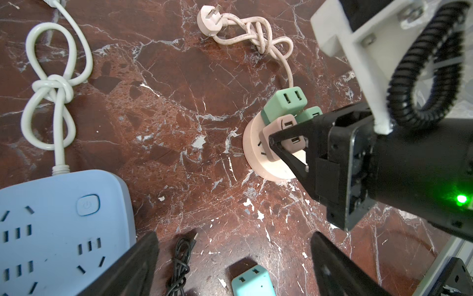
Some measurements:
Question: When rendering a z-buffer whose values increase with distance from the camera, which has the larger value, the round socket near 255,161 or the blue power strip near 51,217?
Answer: the round socket

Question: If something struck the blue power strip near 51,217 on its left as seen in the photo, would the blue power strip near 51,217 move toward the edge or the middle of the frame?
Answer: the middle

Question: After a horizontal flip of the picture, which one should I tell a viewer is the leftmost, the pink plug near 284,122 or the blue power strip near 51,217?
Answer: the pink plug

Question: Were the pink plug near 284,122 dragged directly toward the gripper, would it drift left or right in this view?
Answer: left

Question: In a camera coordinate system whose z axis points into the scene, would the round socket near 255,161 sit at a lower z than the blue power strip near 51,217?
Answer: no

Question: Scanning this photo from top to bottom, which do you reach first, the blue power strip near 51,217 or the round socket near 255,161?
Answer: the round socket

